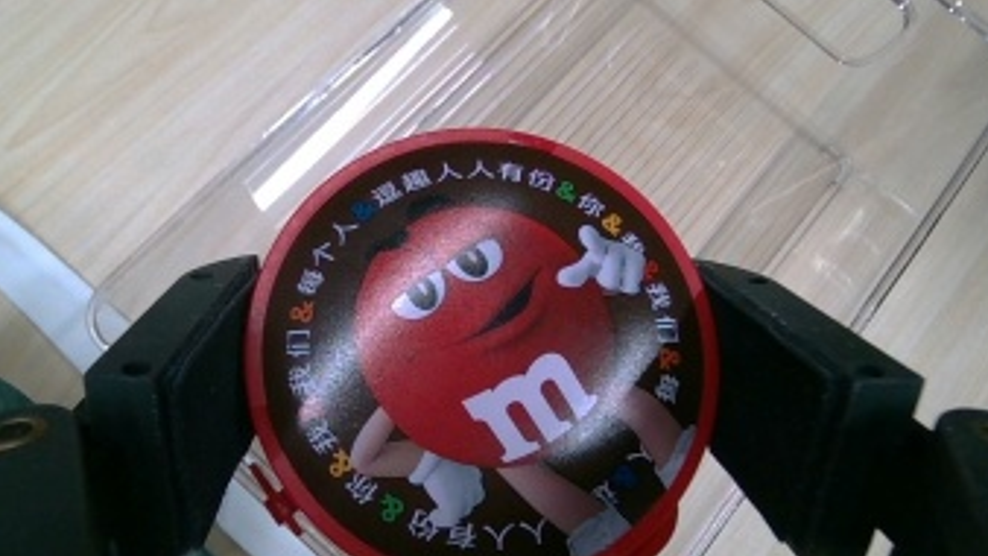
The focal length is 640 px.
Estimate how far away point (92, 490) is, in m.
0.062
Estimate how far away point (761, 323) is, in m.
0.081
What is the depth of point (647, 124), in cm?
27.4
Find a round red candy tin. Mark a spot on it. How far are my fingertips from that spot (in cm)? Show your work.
Where the fingertips would meet: at (486, 313), depth ≈ 11.2 cm
Round red candy tin: at (483, 352), depth ≈ 8.0 cm
Ahead = object depth − fingertip depth = 8.0 − 11.2 = -3.2 cm
Right of the fingertips ≈ -0.3 cm
Down from the fingertips ≈ 0.4 cm
Distance = √(ahead² + right² + down²) = √((-3.2)² + (-0.3)² + 0.4²) = 3.2 cm
